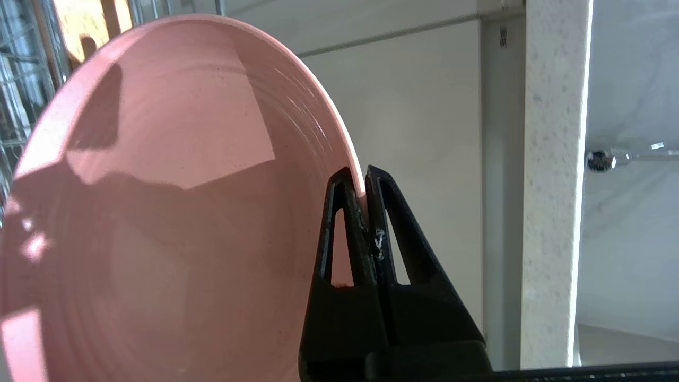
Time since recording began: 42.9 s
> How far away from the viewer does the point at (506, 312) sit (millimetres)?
334 mm.
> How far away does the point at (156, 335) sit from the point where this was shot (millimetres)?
178 mm.
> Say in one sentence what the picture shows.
The picture shows a black gripper pinching the rim of a pink dish near a wire rack and pale cabinets.
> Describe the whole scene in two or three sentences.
A black two-fingered gripper holds a round pink dish by its rim, with patches of bright light and shadow falling across the dish. Part of a wire rack is visible behind the dish on the left. Pale cabinet panels and the edge of a speckled, light-coloured counter are on the right, and the view appears turned on its side.
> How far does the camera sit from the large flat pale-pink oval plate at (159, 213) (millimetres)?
187 mm.
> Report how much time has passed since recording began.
42.9 s have passed since recording began.
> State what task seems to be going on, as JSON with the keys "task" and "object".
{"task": "moving a dish near a wire rack, possibly loading or unloading it", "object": "pink dish"}
